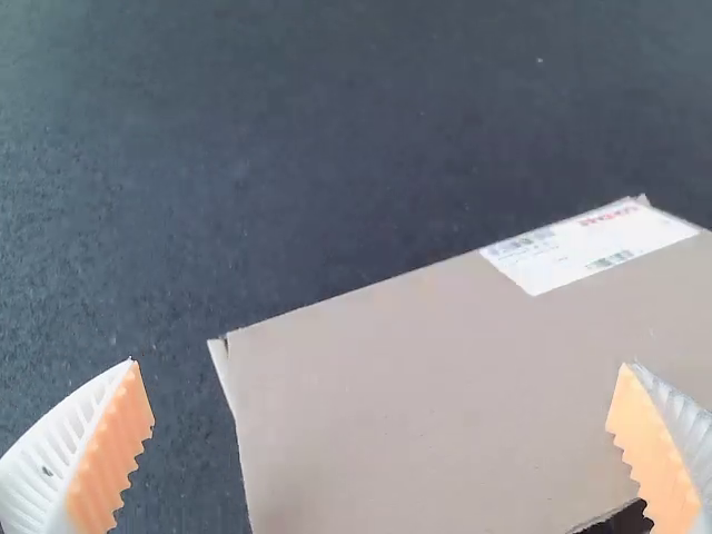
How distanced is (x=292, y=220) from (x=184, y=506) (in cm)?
15.6

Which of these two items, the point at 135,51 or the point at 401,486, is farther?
the point at 135,51

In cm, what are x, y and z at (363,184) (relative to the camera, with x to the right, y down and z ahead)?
(-1.1, -4.9, 32.0)

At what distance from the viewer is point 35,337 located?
11.20 inches

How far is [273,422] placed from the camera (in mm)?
171

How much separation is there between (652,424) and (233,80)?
31.3cm

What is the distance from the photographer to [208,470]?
10.56 inches

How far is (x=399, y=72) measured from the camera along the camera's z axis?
1.137ft

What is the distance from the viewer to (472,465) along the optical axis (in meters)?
0.147

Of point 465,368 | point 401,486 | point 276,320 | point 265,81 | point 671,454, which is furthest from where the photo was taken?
point 265,81

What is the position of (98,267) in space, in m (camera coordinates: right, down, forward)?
(-0.154, -0.006, 0.299)

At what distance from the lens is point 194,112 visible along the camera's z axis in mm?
333

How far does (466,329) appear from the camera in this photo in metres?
0.186

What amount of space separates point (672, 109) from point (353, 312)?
27.7 cm

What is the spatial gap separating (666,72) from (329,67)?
22.9 cm

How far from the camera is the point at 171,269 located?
30.0cm

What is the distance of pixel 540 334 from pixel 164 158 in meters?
0.239

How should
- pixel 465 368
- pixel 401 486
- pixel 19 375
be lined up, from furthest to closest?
pixel 19 375 → pixel 465 368 → pixel 401 486

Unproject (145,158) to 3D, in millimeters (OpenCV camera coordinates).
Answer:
(-137, -68, 322)

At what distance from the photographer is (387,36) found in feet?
1.170

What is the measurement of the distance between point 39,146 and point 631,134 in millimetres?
371

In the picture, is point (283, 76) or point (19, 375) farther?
point (283, 76)

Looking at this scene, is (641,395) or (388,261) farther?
(388,261)
